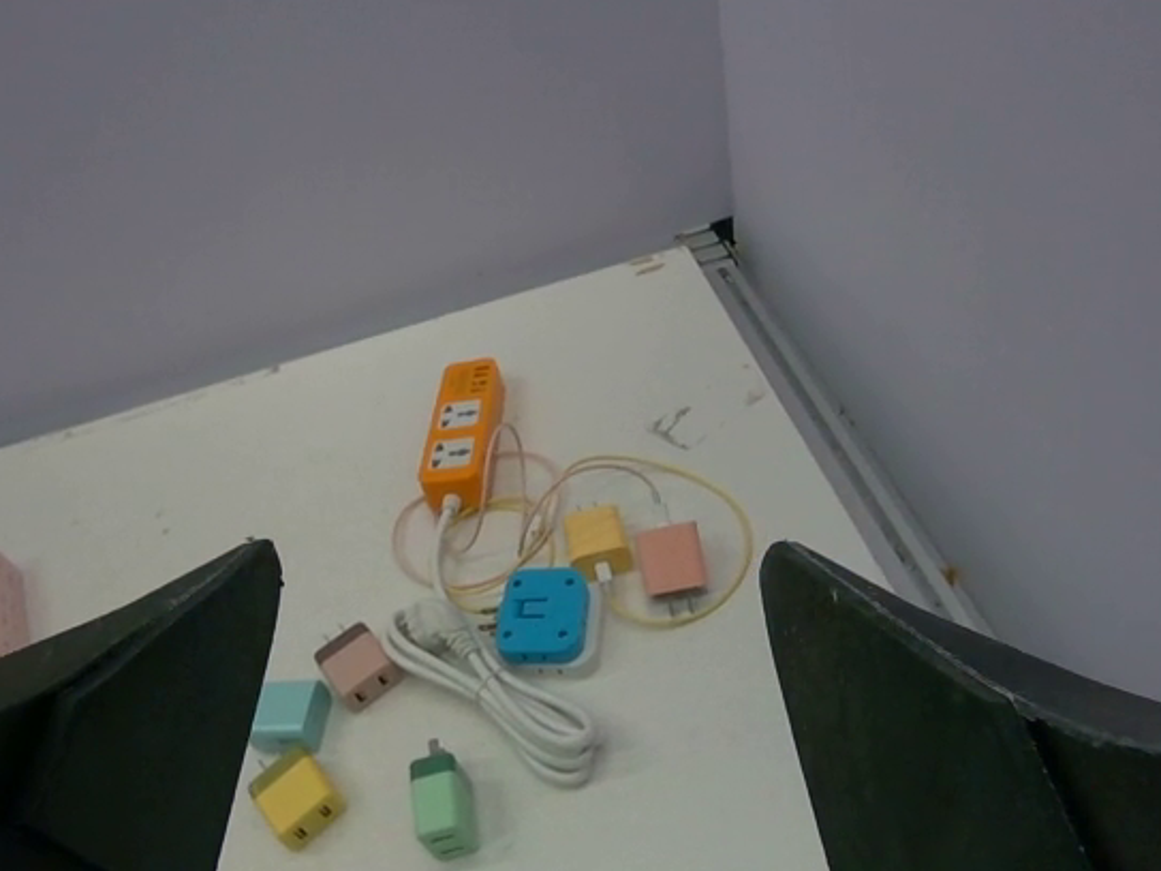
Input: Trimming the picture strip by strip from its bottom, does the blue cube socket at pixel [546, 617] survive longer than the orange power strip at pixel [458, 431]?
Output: no
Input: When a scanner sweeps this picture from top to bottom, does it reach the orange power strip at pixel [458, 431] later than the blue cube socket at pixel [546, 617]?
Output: no
